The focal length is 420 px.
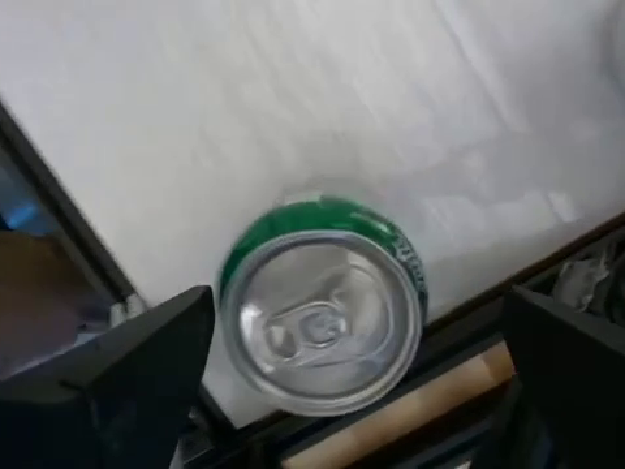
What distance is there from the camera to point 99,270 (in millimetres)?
246

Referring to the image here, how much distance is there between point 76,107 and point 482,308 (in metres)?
0.248

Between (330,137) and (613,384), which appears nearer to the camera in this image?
(613,384)

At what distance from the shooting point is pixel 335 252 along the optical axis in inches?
4.60

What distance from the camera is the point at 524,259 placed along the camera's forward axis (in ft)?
0.747

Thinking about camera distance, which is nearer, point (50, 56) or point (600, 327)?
point (600, 327)

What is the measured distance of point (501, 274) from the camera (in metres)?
0.230

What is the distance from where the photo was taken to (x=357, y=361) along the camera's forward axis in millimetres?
120

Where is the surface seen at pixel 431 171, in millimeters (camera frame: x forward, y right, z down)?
(223, 63, -33)

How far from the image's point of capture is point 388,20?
8.28 inches

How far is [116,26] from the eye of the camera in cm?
22.1

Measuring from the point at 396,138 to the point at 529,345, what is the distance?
149 millimetres

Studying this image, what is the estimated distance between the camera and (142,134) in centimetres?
23.0

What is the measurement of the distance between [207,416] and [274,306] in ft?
0.571

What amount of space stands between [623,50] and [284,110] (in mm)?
172

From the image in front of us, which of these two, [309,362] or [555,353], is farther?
[309,362]

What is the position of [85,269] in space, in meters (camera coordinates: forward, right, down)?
(0.246, -0.131, 0.020)

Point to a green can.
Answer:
(323, 306)
